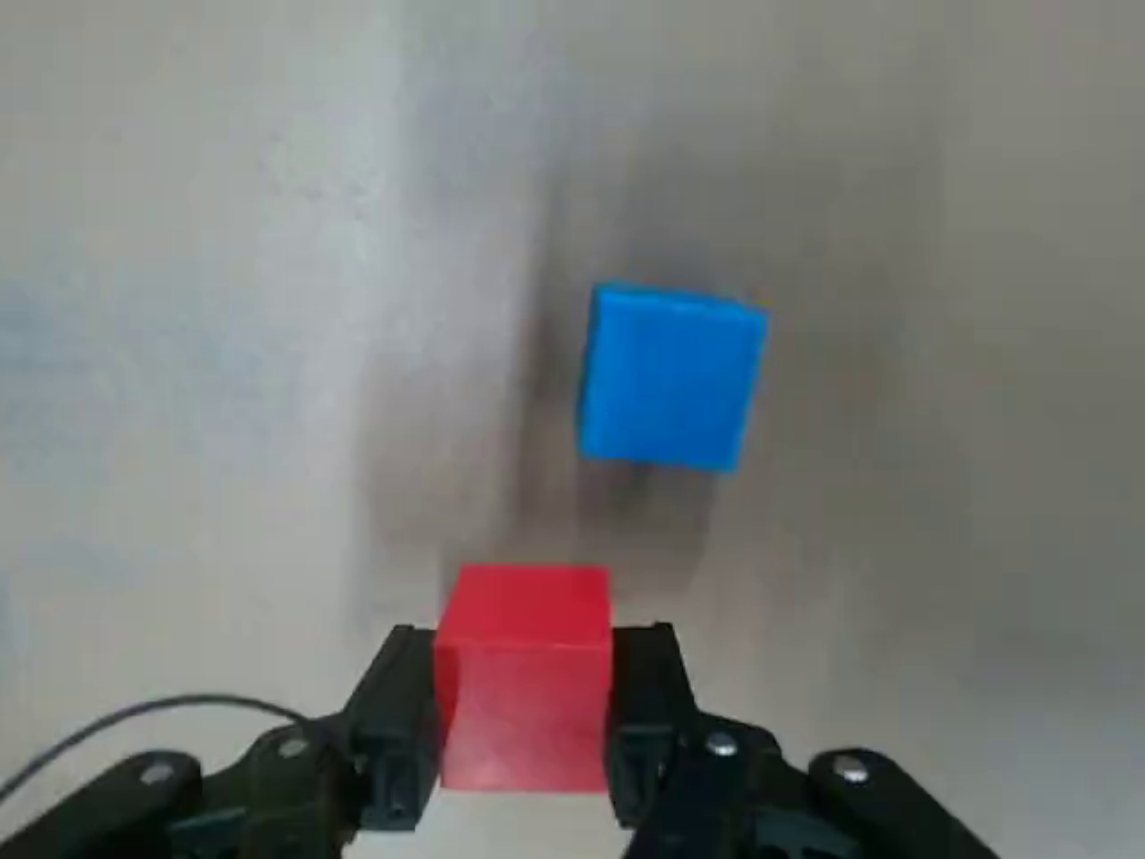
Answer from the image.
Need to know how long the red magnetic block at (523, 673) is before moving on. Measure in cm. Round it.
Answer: 4cm
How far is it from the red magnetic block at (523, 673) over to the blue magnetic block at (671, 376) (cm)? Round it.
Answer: 7cm
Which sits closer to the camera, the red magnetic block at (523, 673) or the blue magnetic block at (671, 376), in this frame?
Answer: The red magnetic block
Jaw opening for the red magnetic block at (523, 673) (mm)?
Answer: 31mm
